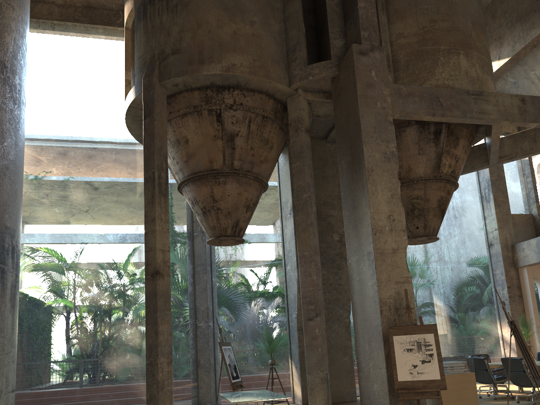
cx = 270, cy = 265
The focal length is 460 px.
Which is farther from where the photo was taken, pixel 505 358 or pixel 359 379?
pixel 505 358

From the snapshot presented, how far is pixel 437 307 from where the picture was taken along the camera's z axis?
52.8 m

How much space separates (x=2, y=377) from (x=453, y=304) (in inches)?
2058

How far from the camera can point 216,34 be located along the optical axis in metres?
8.62

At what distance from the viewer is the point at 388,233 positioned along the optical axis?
7554 millimetres

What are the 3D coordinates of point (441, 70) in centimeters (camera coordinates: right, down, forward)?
(358, -406, 968)

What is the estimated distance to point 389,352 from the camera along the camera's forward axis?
23.5ft

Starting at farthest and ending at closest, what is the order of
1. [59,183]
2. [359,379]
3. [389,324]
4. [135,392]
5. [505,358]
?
[59,183] → [135,392] → [505,358] → [359,379] → [389,324]

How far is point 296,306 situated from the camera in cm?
1092

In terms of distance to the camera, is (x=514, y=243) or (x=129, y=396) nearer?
(x=514, y=243)

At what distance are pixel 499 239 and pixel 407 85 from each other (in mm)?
7159

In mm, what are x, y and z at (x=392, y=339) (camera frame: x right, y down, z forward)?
(1819, 1100, 6874)

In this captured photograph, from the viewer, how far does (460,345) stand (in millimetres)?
49544

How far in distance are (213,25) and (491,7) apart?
34.3ft

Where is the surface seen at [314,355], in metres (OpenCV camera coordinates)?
(0.81, 1.65, 8.43)

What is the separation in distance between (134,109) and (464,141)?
7.31 meters

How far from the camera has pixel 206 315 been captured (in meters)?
12.1

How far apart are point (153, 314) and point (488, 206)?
37.9 feet

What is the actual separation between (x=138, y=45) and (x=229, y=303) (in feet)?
113

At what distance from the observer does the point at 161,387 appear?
7626 millimetres

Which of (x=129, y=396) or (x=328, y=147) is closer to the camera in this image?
(x=328, y=147)

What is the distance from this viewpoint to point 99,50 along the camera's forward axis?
2662 centimetres

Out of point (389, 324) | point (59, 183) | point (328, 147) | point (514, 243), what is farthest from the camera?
point (59, 183)
